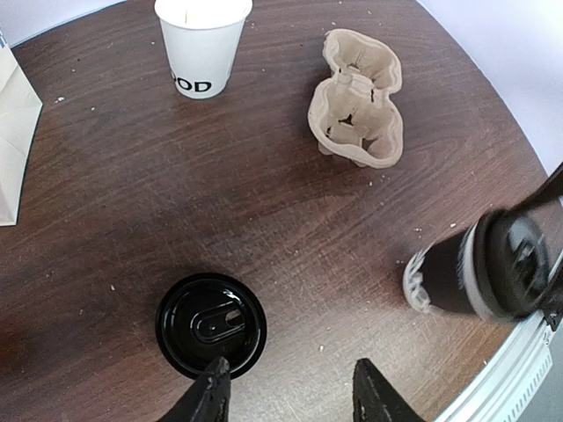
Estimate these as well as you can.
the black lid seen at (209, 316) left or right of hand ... left
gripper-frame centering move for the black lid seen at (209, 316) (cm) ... left: 6.7; down: 7.9
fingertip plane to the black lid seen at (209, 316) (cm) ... 11.1
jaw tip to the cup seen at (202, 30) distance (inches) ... 9.7
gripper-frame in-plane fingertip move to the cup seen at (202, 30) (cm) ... left: 7.4; up: 14.5
